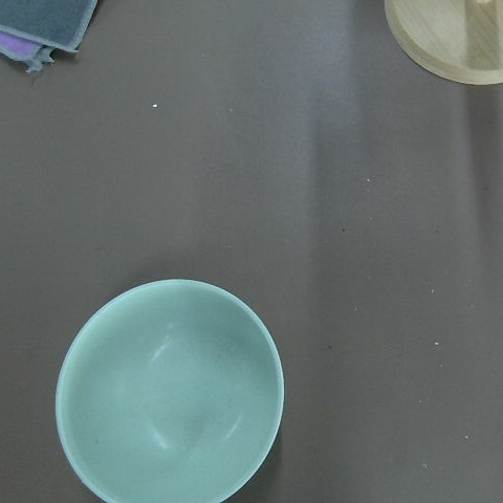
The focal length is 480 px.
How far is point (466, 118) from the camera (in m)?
0.382
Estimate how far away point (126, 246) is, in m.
0.365
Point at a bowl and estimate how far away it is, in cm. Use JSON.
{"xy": [171, 388], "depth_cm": 33.5}
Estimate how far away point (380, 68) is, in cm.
39.4
